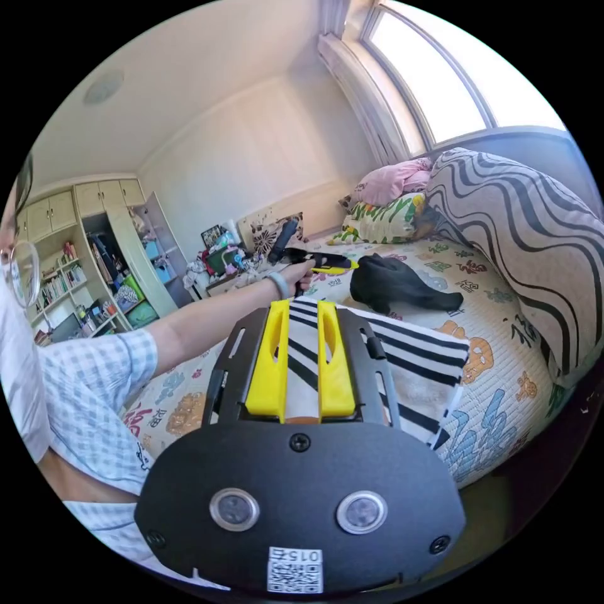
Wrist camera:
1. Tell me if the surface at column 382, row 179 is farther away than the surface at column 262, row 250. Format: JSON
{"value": false}
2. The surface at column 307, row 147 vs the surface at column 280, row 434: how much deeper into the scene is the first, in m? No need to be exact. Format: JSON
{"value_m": 1.53}
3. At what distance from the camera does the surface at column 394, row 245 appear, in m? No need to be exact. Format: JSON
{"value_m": 0.88}
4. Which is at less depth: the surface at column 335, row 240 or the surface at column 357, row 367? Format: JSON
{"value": "surface at column 357, row 367"}
